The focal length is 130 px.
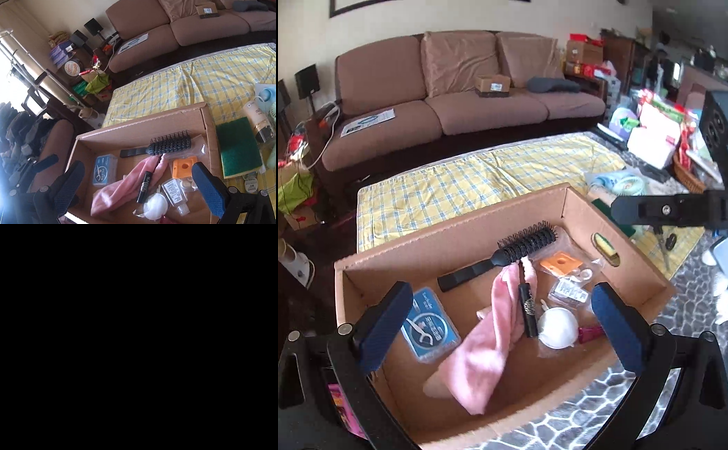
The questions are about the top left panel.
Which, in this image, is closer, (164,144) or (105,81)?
(164,144)

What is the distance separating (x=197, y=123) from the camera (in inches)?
9.08

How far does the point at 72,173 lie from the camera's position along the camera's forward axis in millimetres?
82

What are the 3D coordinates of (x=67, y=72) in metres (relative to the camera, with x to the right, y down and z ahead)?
(-0.974, -0.564, 1.545)

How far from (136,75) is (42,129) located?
885 millimetres

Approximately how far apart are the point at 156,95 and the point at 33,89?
1.065 meters

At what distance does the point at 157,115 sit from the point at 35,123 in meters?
0.918

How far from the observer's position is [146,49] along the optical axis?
0.916 m

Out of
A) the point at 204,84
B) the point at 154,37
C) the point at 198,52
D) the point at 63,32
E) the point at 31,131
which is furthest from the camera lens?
the point at 63,32

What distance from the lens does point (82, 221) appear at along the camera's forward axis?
0.547 feet

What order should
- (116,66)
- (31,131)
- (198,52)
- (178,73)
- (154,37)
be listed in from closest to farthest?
(178,73), (31,131), (198,52), (154,37), (116,66)

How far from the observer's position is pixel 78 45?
144.4cm

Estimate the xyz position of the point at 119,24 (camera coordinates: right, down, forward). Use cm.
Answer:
(-22.5, -104.8, 127.9)

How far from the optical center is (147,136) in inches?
11.52

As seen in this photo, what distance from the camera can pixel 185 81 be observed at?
0.393 metres

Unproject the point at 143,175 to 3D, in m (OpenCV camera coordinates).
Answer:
(0.011, 0.134, 0.252)

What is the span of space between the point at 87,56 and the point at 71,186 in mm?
1846

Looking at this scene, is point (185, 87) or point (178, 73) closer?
point (185, 87)

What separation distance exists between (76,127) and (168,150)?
803 millimetres

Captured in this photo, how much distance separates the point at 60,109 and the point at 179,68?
0.795 metres

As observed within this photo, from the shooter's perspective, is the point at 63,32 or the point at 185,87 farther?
the point at 63,32

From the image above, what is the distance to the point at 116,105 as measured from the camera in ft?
1.736

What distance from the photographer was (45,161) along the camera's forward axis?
0.177 metres
